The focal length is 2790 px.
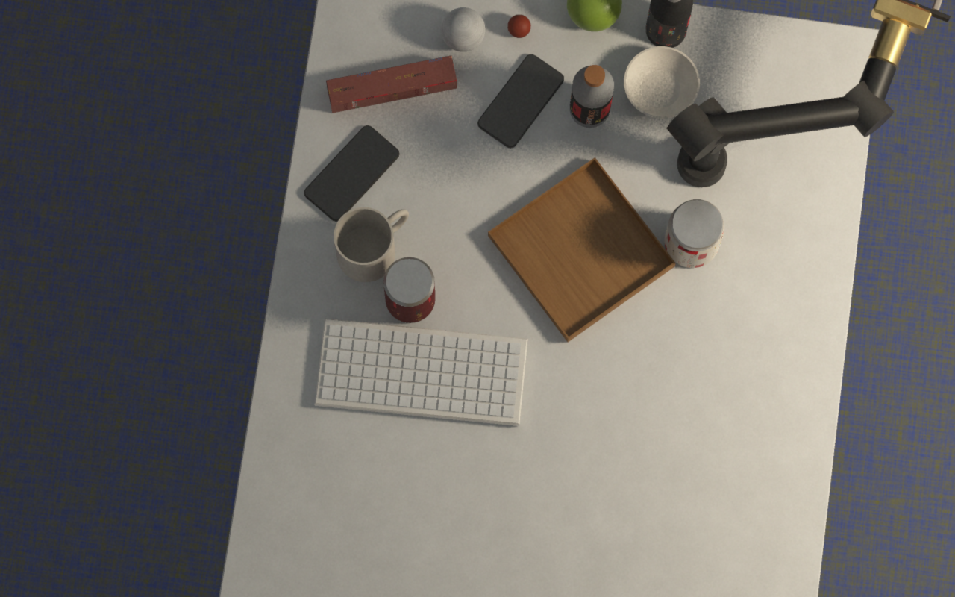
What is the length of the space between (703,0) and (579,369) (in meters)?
1.06

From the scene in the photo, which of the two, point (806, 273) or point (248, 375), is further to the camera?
point (248, 375)

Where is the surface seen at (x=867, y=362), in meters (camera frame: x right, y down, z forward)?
(0.667, 0.109, 4.774)

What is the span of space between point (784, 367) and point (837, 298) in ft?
0.43

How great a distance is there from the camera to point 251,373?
15.622 feet

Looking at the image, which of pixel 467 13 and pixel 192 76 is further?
pixel 192 76

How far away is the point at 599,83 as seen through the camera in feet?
13.28

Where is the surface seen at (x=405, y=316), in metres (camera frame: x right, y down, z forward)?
(-0.105, 0.027, 4.082)

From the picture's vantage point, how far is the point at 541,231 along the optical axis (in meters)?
4.16

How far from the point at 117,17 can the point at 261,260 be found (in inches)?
20.18

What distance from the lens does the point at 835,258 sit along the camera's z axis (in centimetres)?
415.1

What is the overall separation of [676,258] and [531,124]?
11.90 inches

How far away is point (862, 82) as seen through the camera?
3.98 meters

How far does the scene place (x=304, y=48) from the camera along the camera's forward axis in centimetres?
490.2

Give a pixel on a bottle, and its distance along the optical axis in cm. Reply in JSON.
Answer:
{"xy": [591, 96], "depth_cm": 407.6}

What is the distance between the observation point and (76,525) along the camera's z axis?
469.7 cm

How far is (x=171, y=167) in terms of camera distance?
484.8cm

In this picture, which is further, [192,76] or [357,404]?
[192,76]
